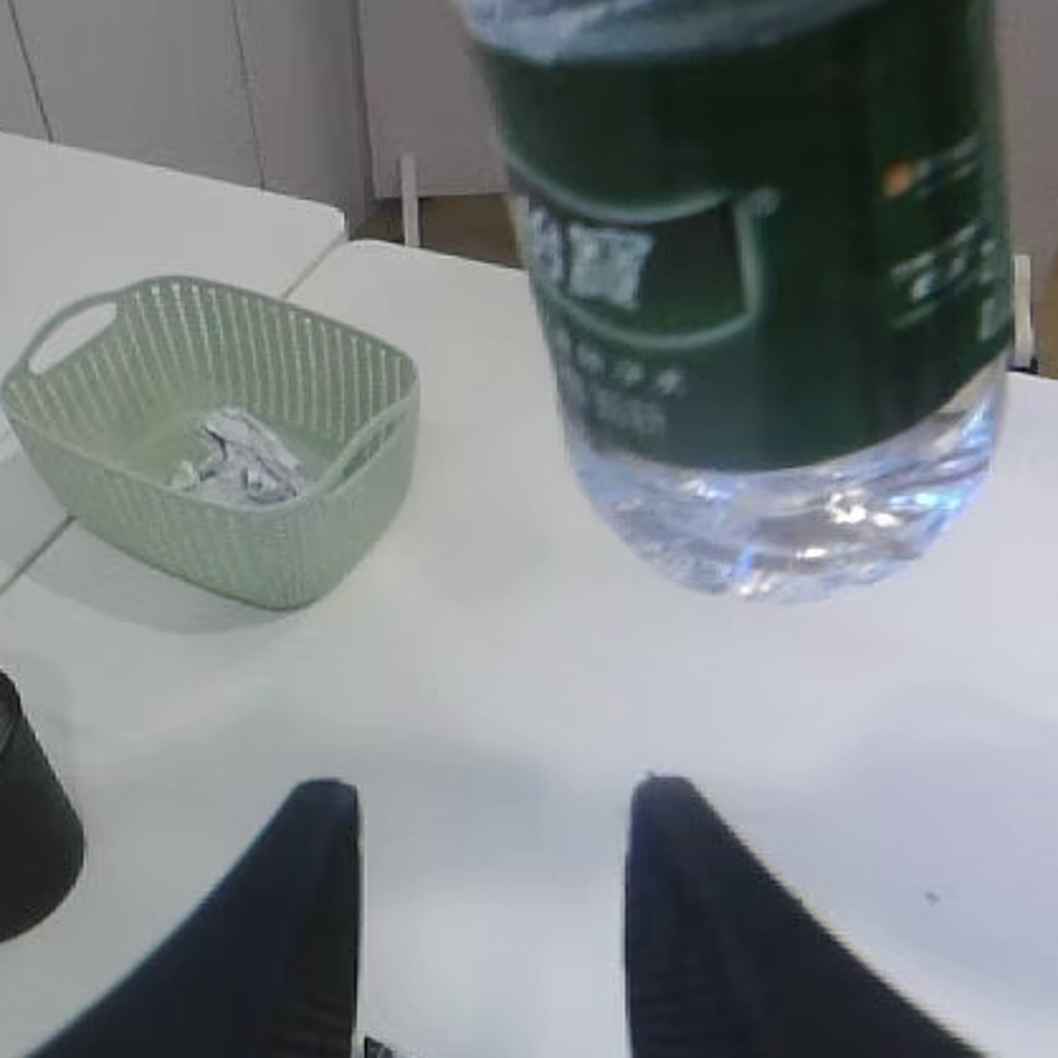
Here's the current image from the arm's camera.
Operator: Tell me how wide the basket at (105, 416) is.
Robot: 17.1 centimetres
